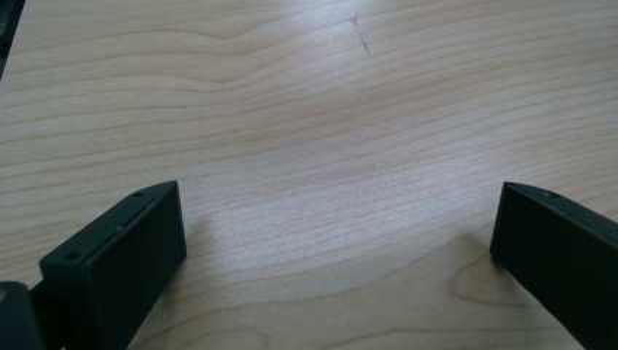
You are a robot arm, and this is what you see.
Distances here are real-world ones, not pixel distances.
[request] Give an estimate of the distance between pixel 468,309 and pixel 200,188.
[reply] 9.1 cm
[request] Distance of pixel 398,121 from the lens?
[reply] 11.9 cm
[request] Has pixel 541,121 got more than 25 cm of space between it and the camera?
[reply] nope
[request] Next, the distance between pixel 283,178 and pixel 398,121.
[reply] 4.9 cm
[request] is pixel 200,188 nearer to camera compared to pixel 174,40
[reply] yep
